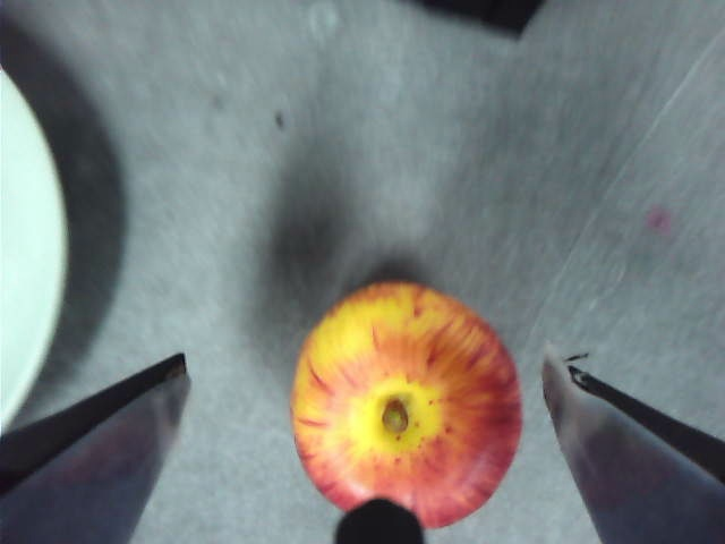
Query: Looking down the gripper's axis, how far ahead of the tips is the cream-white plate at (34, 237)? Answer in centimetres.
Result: About 5.6 cm, forward only.
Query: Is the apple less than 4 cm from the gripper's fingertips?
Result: yes
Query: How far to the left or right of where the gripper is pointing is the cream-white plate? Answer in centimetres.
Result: It comes to 11.7 cm left.
